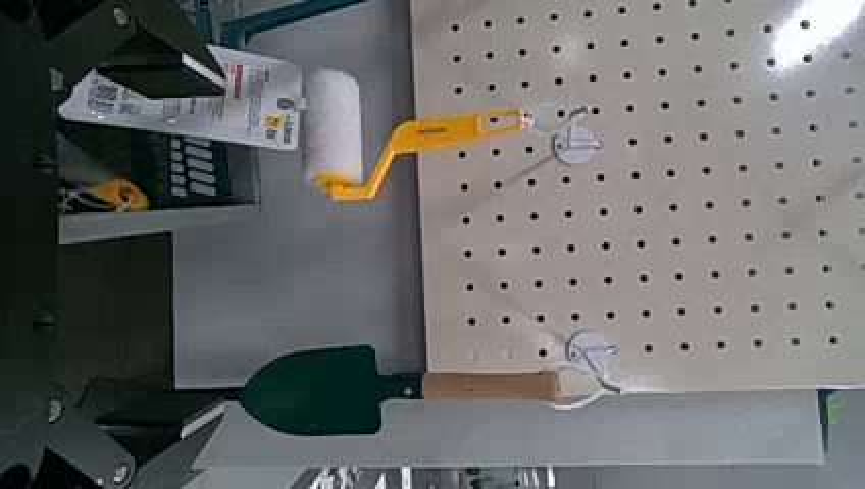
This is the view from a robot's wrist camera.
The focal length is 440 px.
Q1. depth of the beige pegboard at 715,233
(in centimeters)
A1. Approximately 36.2 centimetres.

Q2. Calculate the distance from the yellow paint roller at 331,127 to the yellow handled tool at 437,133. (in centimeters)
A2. Approximately 7.3 centimetres.

